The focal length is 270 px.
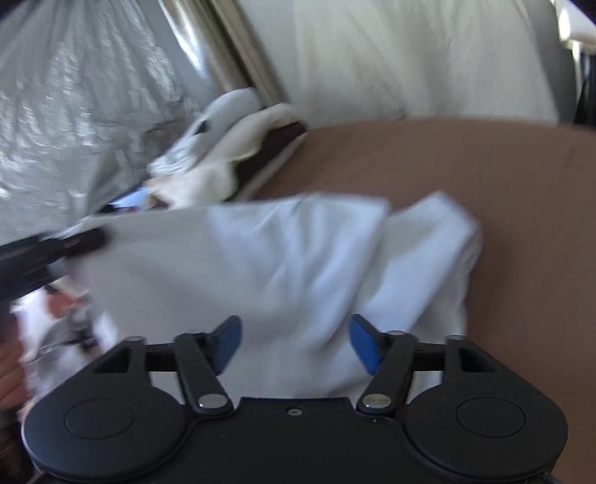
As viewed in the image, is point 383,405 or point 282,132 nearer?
point 383,405

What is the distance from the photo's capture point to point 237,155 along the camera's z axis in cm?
45.5

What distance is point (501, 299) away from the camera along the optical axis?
20.0cm

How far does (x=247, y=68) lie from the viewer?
1.08 meters

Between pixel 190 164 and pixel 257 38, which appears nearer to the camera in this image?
pixel 190 164

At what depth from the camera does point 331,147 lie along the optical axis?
566mm

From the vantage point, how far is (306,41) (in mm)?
707

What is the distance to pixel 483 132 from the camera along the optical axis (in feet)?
1.32

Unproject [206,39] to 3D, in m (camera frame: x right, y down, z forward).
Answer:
(-0.372, -0.946, 0.866)

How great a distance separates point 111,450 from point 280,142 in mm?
574

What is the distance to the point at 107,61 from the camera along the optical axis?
0.70 m

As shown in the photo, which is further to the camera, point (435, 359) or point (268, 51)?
point (268, 51)

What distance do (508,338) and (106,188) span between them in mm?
1089

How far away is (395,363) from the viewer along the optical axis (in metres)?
0.07

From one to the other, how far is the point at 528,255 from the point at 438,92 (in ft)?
1.96

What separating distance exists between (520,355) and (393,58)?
749mm

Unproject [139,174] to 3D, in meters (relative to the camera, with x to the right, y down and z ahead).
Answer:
(-0.583, -0.326, 0.906)

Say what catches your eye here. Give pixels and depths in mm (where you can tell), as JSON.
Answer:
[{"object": "white garment", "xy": [261, 261]}, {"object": "brown bed sheet", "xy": [484, 179], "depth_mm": 317}]
